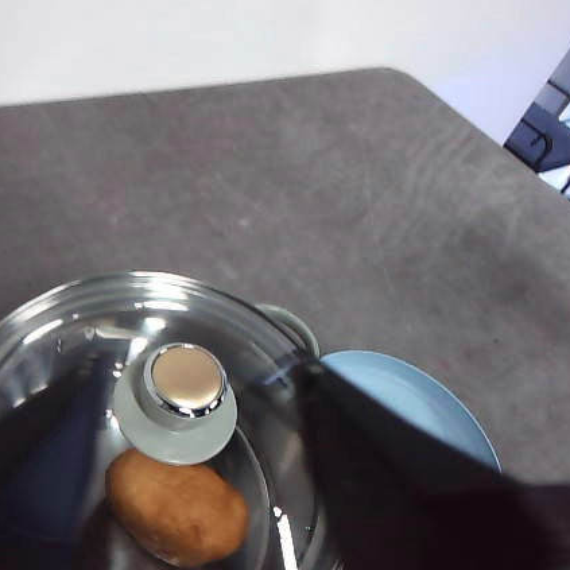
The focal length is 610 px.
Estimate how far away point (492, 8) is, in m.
1.211
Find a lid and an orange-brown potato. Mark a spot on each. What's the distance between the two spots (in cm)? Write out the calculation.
Lid: at (134, 317), depth: about 43.2 cm
Orange-brown potato: at (185, 515), depth: about 36.4 cm
Gap across the image: about 11.6 cm
Depth gap = 43.2 - 36.4 = 6.8 cm
Distance = sqrt(gap across the image^2 + depth gap^2) = sqrt(11.6^2 + 6.8^2) = 13.4 cm
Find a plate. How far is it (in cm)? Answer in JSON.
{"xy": [398, 384], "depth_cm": 59.8}
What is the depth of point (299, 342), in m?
0.438
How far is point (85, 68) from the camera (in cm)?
81.5
